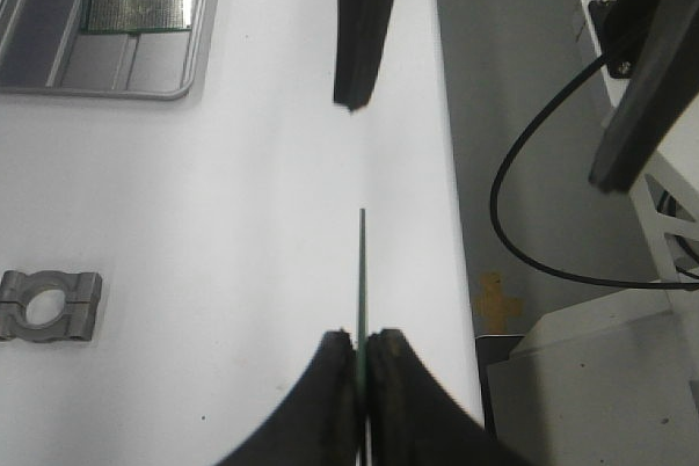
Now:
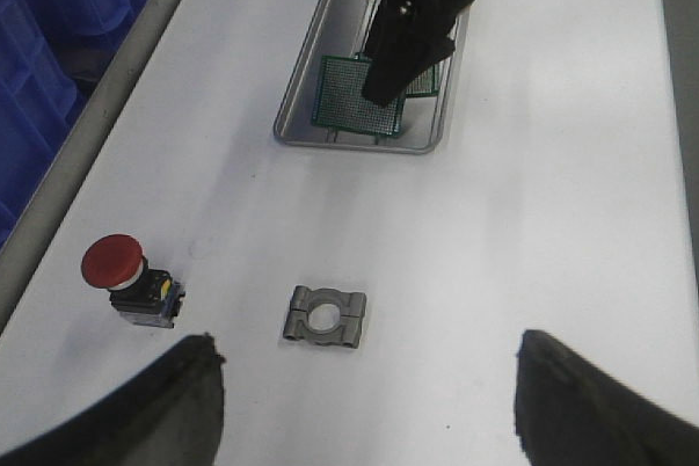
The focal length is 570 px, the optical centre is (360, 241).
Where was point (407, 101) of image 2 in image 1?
[151, 37]
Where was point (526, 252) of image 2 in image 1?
[293, 208]
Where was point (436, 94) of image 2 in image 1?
[188, 29]
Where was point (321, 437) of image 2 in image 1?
[43, 457]
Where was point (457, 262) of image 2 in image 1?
[215, 225]
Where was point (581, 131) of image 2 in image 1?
hidden
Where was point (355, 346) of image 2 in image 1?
[87, 338]
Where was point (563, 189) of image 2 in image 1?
[332, 136]
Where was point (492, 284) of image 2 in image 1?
[255, 247]
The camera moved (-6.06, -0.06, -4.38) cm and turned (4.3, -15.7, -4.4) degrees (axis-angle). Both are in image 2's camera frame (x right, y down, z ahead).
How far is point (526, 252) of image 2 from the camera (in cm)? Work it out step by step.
Match in image 1: (293, 208)
Lens distortion: small
Corrected for the turn = (293, 208) rotated by (-4.3, 15.7, 4.4) degrees = (451, 252)
Shift in x = 451 - 526 = -75 px
Pixels from centre = 451 - 360 = 91 px
Depth = (focal length × move right - pixels from centre × move ahead) / shift = (570 × (-6.06) - 91 × (-4.38)) / (-75) = (-3454.2 - (-398.58)) / (-75) = -3055.62 / (-75) = 40.7 cm
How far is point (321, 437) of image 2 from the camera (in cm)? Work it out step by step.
Match in image 1: (43, 457)
Lens distortion: small
Corrected for the turn = (43, 457) rotated by (-4.3, 15.7, 4.4) degrees = (203, 464)
Shift in x = 203 - 321 = -118 px
Pixels from centre = 203 - 360 = -157 px
Depth = (focal length × move right - pixels from centre × move ahead) / shift = (570 × (-6.06) - (-157) × (-4.38)) / (-118) = (-3454.2 - 687.66) / (-118) = -4141.86 / (-118) = 35.1 cm
